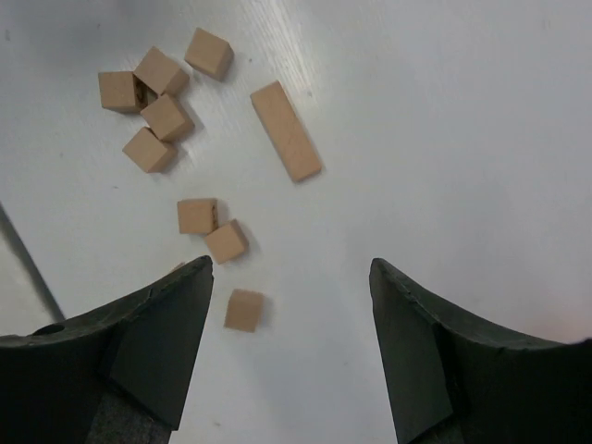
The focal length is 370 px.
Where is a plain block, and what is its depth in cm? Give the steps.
Position in the image: (227, 242)
Edge pixels: (211, 251), (243, 234)
Size in pixels = √((243 - 211)² + (251 - 234)²) = 36 px
True size ≈ 3.3 cm
Distance from the camera = focal length × true size / size in pixels = 370 × 3.3 / 36 = 33.9 cm
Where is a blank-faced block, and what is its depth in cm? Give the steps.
Position in the image: (210, 55)
Edge pixels: (200, 71), (218, 37)
Size in pixels = √((218 - 200)² + (71 - 37)²) = 38 px
True size ≈ 3.2 cm
Distance from the camera = focal length × true size / size in pixels = 370 × 3.2 / 38 = 31.2 cm
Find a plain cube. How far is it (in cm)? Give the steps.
Position in the image: (198, 213)
Edge pixels: (178, 216), (216, 216)
Size in pixels = 216 - 178 = 38 px
True size ≈ 3.4 cm
Distance from the camera = focal length × true size / size in pixels = 370 × 3.4 / 38 = 33.1 cm
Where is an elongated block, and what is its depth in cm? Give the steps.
Position in the image: (282, 125)
Edge pixels: (263, 88), (309, 176)
Size in pixels = √((309 - 263)² + (176 - 88)²) = 99 px
True size ≈ 8.9 cm
Distance from the camera = focal length × true size / size in pixels = 370 × 8.9 / 99 = 33.3 cm
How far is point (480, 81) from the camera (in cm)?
34.3
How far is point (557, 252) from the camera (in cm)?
37.2
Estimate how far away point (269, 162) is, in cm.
35.1
